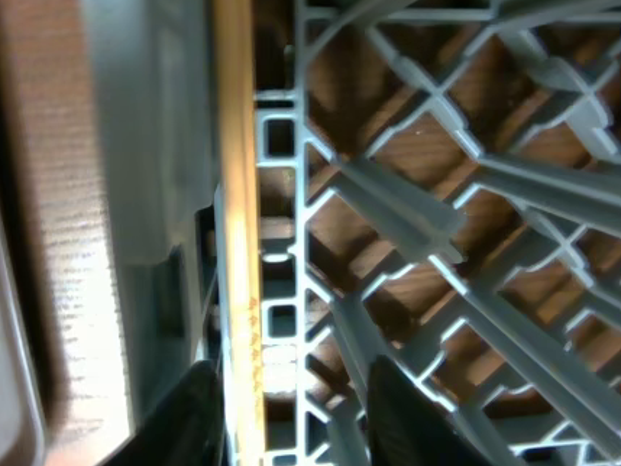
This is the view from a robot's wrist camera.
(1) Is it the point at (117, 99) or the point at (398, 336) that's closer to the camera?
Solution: the point at (117, 99)
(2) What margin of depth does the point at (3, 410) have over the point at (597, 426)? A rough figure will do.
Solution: ~6 centimetres
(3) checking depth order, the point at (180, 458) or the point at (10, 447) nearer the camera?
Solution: the point at (180, 458)
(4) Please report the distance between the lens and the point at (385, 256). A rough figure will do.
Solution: ~18 centimetres
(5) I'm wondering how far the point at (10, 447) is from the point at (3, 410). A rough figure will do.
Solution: ~2 centimetres
